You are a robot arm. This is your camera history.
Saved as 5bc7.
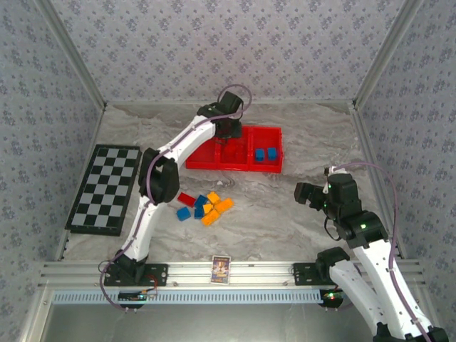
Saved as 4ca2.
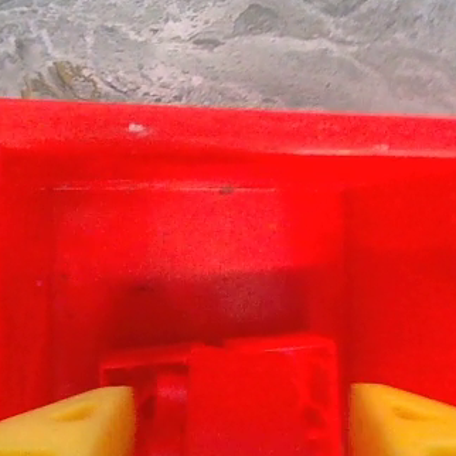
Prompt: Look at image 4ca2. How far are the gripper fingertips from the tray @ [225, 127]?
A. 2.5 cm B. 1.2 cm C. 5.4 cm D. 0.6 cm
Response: C. 5.4 cm

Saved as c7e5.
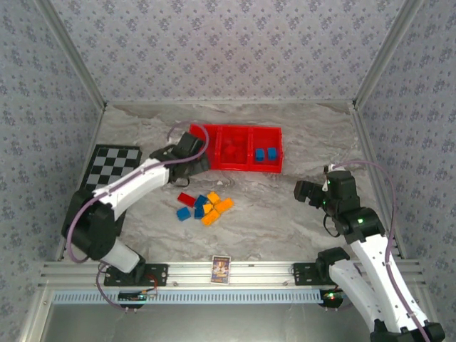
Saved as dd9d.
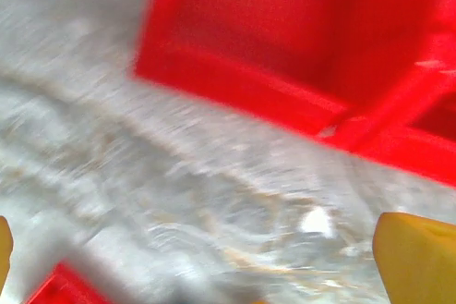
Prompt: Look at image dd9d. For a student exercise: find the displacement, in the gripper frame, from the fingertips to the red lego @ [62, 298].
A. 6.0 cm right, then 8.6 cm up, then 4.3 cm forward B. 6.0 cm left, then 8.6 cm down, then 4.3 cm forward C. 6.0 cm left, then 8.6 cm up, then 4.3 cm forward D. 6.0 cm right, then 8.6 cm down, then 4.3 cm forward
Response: B. 6.0 cm left, then 8.6 cm down, then 4.3 cm forward

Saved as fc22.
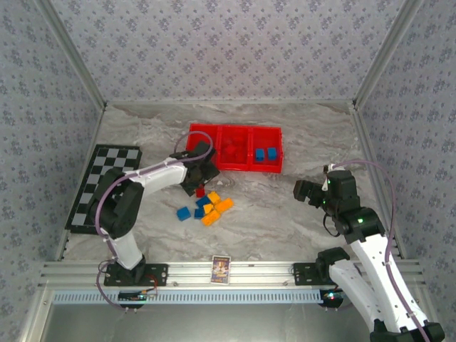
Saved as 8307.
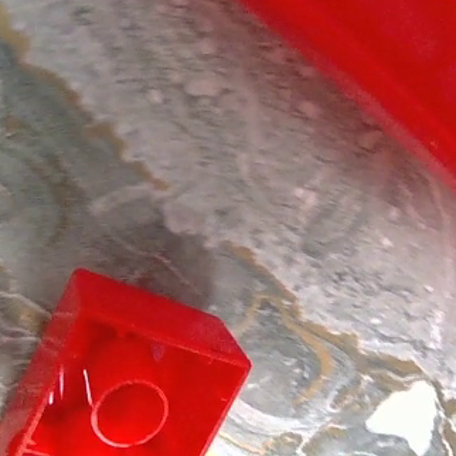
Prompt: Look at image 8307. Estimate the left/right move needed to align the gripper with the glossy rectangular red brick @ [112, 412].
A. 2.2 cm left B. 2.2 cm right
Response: A. 2.2 cm left

